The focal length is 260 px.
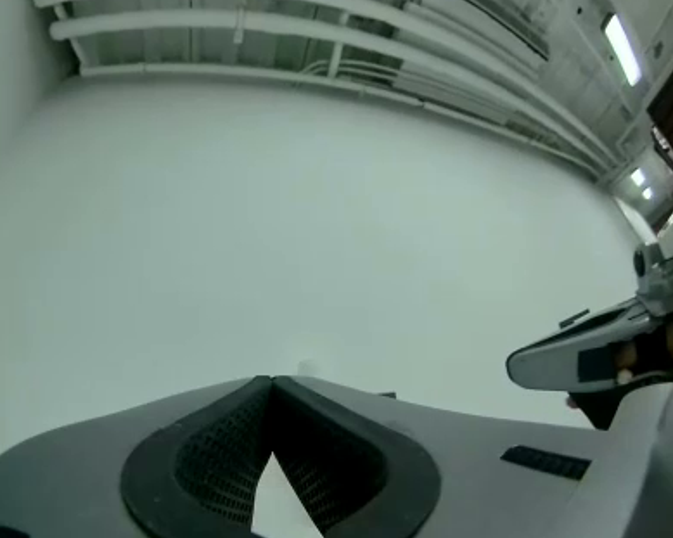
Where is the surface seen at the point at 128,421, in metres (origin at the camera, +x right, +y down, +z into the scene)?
(-0.057, 0.048, 0.056)

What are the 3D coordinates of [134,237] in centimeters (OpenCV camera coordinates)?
(-45.2, -6.7, 47.0)

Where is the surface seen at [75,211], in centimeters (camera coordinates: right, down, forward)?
(-63.3, -13.7, 42.7)

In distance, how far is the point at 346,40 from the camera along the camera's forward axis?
69.7 centimetres

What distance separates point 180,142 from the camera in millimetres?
602

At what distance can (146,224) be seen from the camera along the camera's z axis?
49.1 centimetres

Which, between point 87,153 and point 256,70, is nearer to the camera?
point 87,153

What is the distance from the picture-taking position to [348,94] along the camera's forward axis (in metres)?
0.95

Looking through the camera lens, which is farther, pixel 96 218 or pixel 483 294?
pixel 483 294

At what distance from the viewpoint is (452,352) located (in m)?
0.67

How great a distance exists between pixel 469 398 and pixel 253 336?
56.6cm

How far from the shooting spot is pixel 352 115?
0.89 metres

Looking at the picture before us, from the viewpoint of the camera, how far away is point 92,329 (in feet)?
1.24

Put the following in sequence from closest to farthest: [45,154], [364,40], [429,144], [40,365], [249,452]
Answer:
[249,452] → [40,365] → [45,154] → [364,40] → [429,144]

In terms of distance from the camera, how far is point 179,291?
1.568ft

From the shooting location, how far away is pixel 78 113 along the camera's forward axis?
51.0cm

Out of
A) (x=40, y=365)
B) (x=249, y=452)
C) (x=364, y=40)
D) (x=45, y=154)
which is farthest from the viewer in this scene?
(x=364, y=40)

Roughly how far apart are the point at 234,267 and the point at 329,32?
79.4 centimetres

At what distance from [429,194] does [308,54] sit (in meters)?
0.68

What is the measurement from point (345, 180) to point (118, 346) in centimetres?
70.7

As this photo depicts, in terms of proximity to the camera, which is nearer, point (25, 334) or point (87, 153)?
point (25, 334)

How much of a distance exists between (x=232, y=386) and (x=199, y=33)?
1116mm

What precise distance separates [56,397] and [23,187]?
0.61 metres
